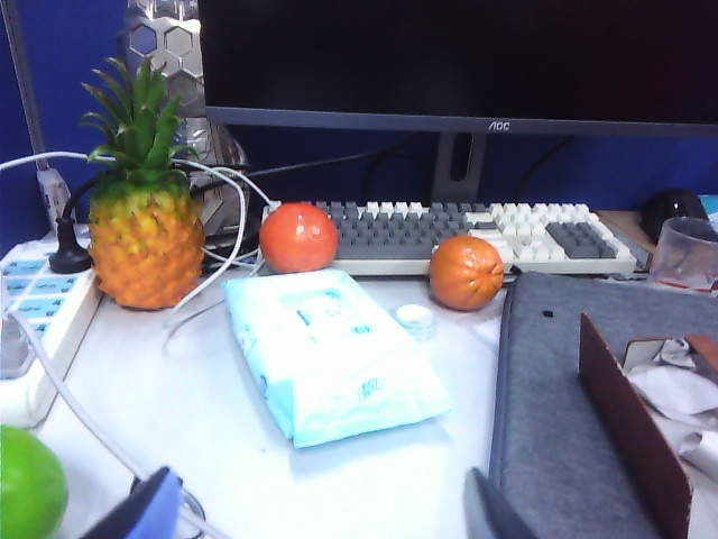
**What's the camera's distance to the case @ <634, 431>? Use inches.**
around 12.1 inches

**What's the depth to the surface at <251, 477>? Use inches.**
around 12.9 inches

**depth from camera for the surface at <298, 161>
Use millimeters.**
around 675 millimeters

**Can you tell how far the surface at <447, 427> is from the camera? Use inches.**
around 14.9 inches

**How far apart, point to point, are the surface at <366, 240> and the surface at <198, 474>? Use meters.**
around 0.325 meters

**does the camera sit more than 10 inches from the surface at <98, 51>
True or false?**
true

